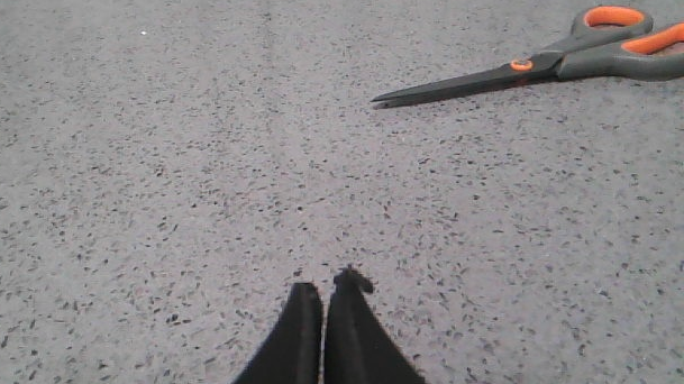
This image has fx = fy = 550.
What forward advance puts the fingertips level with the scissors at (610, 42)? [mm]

Still 209 mm.

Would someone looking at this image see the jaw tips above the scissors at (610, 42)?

No.

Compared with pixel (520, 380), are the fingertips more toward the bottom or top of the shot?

The fingertips are nearer the top of the shot than pixel (520, 380).

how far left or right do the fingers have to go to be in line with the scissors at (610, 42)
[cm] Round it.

My estimate is 16 cm to the right.

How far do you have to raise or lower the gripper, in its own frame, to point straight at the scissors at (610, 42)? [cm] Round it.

Move 3 cm up.

